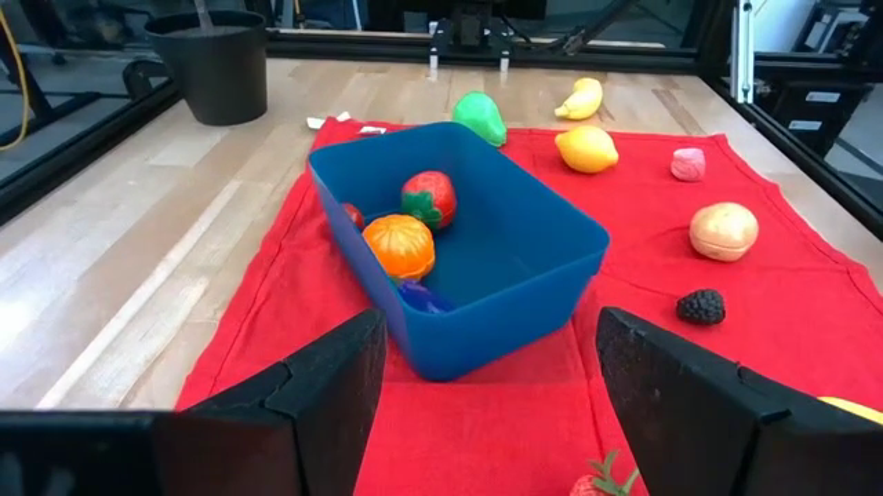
If the gripper had to move its fingertip point to the tupperware, what x, y, z displacement in centimeters along the camera axes (x right, y down, z forward) would that be?
[4.5, -2.4, 21.0]
Starting at the gripper's fingertips, how far do you go along each camera axis (x right, y down, z forward) to get to the ribbed orange pumpkin? Answer in centimeters as x, y, z.
[-4.1, -3.0, 17.6]
